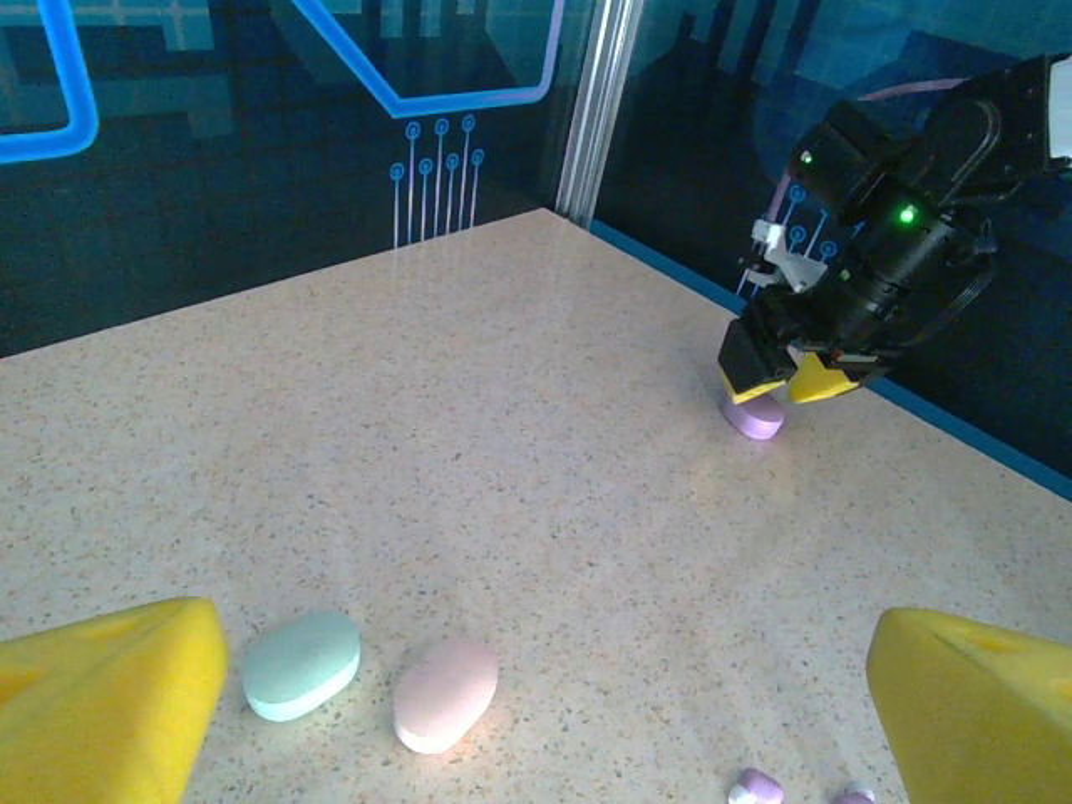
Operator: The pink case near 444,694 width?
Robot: 1.6 in
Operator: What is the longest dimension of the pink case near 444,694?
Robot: 2.3 in
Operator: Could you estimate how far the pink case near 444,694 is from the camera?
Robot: 12.7 in
